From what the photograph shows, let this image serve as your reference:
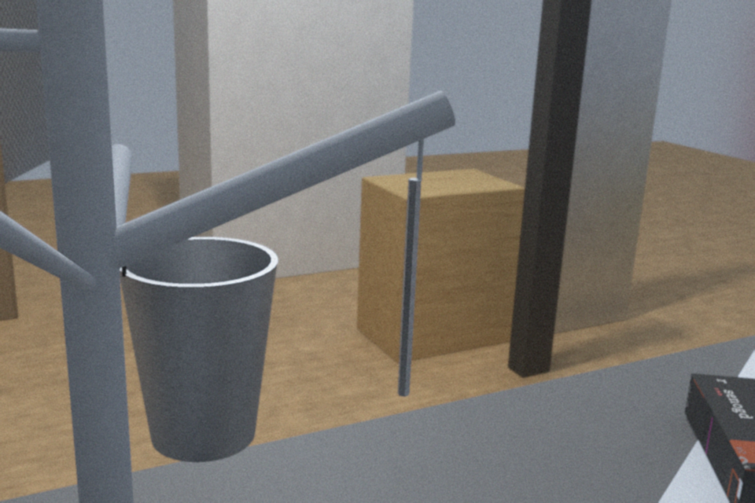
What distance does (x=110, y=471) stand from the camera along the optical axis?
0.261 m

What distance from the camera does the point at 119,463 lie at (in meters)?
0.262

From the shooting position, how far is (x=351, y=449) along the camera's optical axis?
0.495 m

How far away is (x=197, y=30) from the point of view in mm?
2833

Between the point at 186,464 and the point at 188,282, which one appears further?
the point at 186,464

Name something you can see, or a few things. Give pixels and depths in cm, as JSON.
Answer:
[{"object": "cup", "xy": [200, 343], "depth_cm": 37.1}]

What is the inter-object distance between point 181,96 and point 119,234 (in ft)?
9.946

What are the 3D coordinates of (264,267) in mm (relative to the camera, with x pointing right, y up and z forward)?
(-57, -8, 413)

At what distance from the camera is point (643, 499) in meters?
0.458

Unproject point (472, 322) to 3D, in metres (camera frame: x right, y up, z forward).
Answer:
(0.294, -0.220, 2.523)

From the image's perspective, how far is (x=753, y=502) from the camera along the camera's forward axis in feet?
1.440

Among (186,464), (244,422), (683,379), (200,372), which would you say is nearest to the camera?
(200,372)

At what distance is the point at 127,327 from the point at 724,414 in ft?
7.747

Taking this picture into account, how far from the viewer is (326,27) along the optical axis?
9.538 feet

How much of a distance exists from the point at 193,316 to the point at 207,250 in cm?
7.1

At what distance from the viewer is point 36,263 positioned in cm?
16.3

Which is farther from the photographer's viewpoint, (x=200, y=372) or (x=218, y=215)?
(x=200, y=372)

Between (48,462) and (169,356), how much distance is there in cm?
169.1
